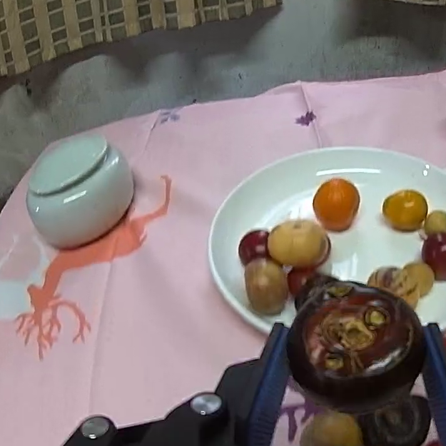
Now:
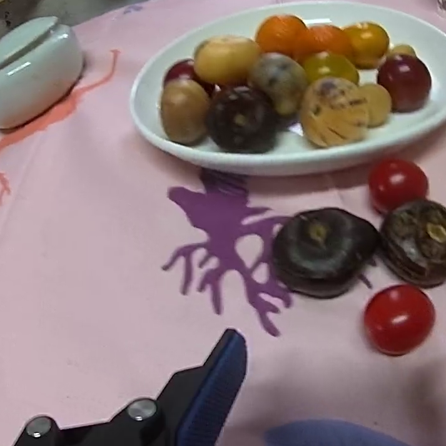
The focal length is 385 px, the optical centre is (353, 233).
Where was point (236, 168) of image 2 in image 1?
hidden
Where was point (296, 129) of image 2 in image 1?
hidden
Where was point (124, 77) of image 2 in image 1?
[182, 213]
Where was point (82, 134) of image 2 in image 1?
[156, 277]
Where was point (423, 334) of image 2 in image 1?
out of view
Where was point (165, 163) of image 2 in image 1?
[250, 325]
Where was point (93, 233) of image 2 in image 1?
[197, 387]
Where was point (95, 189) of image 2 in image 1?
[188, 344]
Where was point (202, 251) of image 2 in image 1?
[301, 409]
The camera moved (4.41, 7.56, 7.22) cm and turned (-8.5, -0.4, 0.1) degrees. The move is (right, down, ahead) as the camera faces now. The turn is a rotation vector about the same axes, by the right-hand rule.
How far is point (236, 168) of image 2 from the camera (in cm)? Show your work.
Match in image 1: hidden, so can't triangulate
Depth: about 19.5 cm
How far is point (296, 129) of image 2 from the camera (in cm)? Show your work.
Match in image 1: hidden, so can't triangulate
Depth: about 24.6 cm
